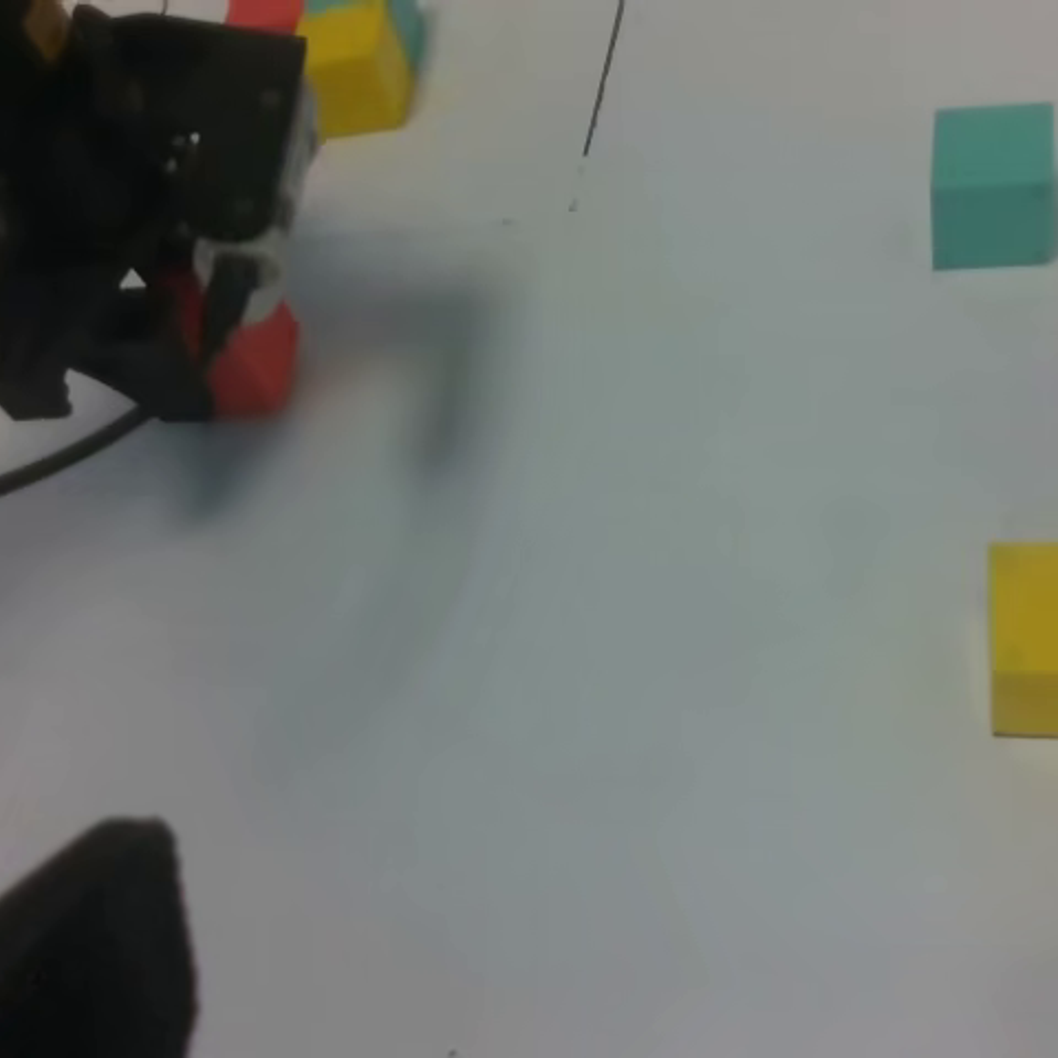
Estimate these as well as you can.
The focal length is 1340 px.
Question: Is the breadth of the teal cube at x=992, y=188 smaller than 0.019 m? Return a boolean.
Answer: false

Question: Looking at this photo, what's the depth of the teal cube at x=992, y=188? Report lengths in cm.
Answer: The depth is 43.4 cm.

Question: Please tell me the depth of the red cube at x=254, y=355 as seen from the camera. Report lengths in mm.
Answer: About 458 mm from the camera.

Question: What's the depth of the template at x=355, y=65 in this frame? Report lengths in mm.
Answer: About 541 mm.

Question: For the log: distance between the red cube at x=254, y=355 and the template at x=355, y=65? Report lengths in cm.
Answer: It comes to 15.3 cm.

